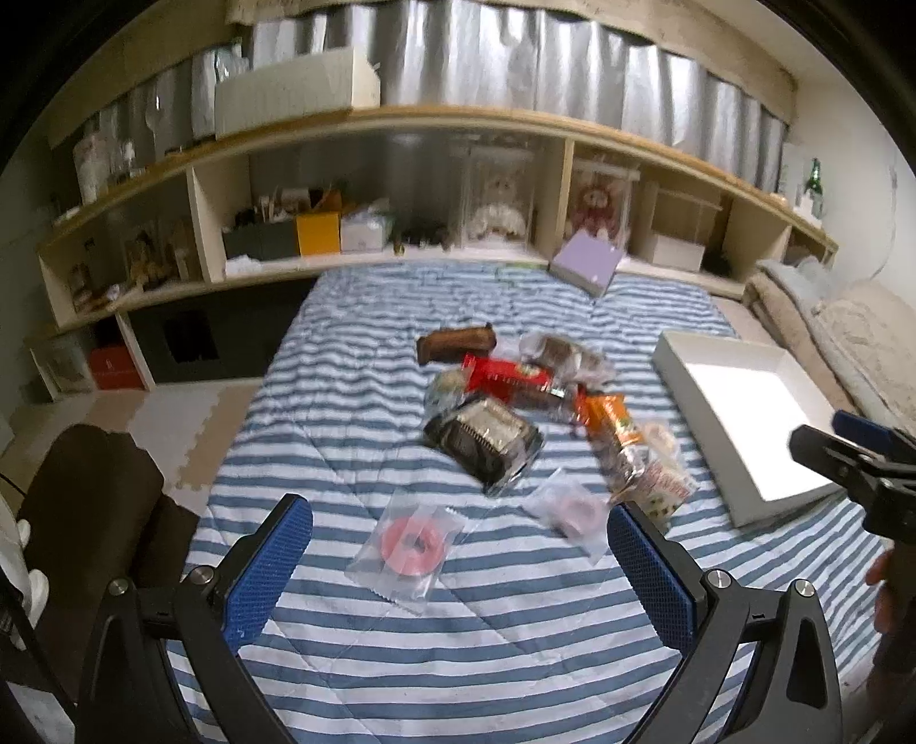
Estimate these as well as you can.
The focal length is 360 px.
Toward the purple book, does the dark foil-wrapped snack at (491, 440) need to move up or down in the image?
up
Is the width of the dark foil-wrapped snack larger than 3 cm? Yes or no?
yes
Is the dark foil-wrapped snack supposed to come closer to the camera or go farther from the camera to get to the purple book?
farther
